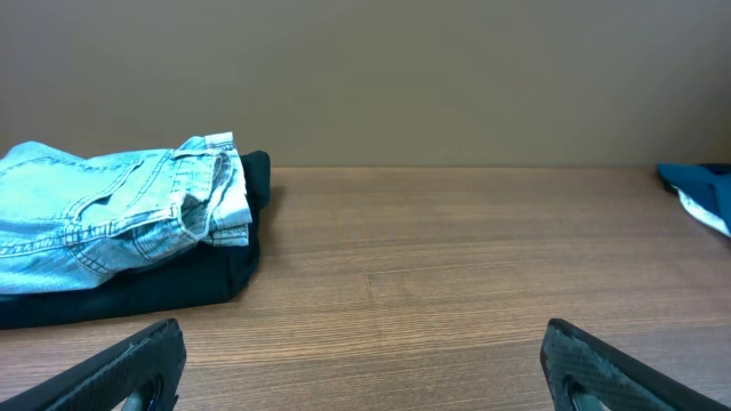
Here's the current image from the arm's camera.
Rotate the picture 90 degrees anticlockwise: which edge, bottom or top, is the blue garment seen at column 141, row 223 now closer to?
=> bottom
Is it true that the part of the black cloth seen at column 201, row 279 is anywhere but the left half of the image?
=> no
